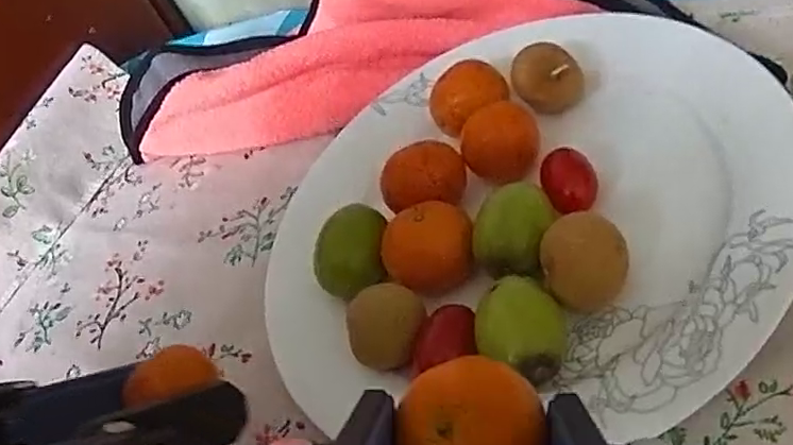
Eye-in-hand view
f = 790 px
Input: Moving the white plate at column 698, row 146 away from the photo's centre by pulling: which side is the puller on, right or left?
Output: right
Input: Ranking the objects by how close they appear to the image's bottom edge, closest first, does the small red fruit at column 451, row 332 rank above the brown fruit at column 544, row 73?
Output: yes
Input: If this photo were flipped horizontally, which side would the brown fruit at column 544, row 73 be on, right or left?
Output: left
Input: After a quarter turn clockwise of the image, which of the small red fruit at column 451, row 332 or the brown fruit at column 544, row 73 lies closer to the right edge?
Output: the brown fruit
